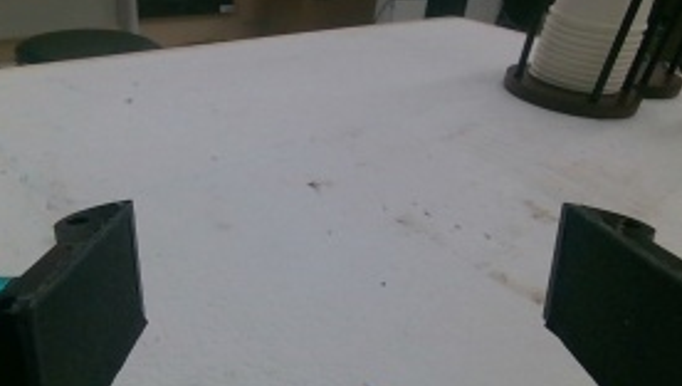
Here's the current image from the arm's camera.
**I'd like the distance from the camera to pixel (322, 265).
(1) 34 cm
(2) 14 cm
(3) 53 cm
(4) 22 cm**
(4)

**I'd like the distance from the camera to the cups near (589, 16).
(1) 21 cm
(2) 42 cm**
(2)

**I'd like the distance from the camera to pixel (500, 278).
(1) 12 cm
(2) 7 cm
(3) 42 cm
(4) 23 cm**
(4)

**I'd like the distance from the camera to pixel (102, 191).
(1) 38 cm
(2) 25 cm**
(2)

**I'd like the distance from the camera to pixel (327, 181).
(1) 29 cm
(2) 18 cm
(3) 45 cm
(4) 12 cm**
(1)

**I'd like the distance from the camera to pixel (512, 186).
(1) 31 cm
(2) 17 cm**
(1)

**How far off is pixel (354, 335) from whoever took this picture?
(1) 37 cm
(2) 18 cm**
(2)

